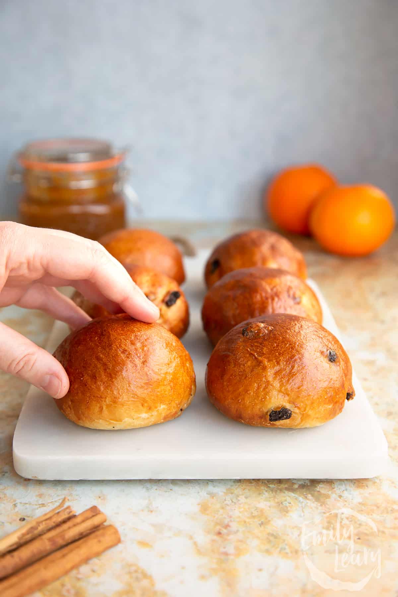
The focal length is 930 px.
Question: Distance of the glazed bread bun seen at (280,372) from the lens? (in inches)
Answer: approx. 20.1 inches

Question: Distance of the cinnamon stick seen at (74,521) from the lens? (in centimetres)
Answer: approx. 47.9 centimetres

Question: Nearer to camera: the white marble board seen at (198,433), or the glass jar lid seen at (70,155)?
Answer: the white marble board

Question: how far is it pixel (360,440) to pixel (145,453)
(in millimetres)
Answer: approx. 119 millimetres

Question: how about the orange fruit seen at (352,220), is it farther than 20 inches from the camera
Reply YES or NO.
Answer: YES

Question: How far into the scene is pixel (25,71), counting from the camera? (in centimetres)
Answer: approx. 87.0 centimetres

